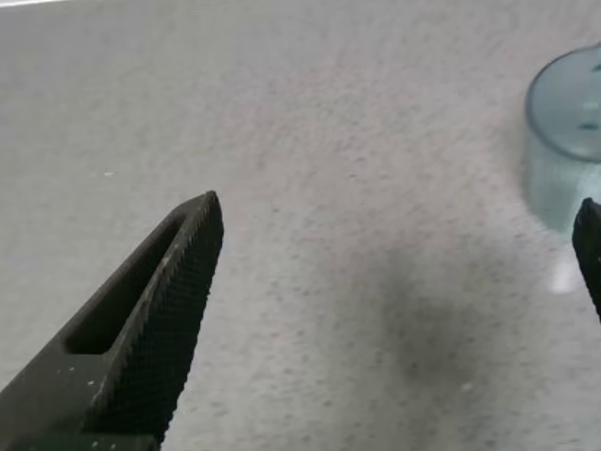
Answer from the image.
Q1. distance pixel (x=328, y=208) and pixel (x=486, y=110)
Report lengths in centimeters. Answer in a sentence.
A1. Pixel (x=328, y=208) and pixel (x=486, y=110) sit about 16 cm from each other.

Q2. distance pixel (x=426, y=141) and pixel (x=513, y=204)
Report lengths in centimeters. Answer in a sentence.
A2. Pixel (x=426, y=141) and pixel (x=513, y=204) sit about 10 cm from each other.

Q3. distance pixel (x=595, y=120) and pixel (x=255, y=214)
Report lengths in centimeters. Answer in a sentence.
A3. Pixel (x=595, y=120) and pixel (x=255, y=214) sit about 29 cm from each other.

Q4. Estimate how far from the lens pixel (x=426, y=141) is. Report lengths in centimeters. Answer in a sentence.
A4. Measured from the camera, pixel (x=426, y=141) is 41 cm away.

Q5. Guess how far pixel (x=513, y=204) is from the lens. Report lengths in centimeters. Answer in a sentence.
A5. Relative to the camera, pixel (x=513, y=204) sits at a depth of 35 cm.

Q6. How far back from the lens is pixel (x=328, y=208)? Report lengths in centimeters. Answer in a sentence.
A6. The camera depth at pixel (x=328, y=208) is 41 cm.

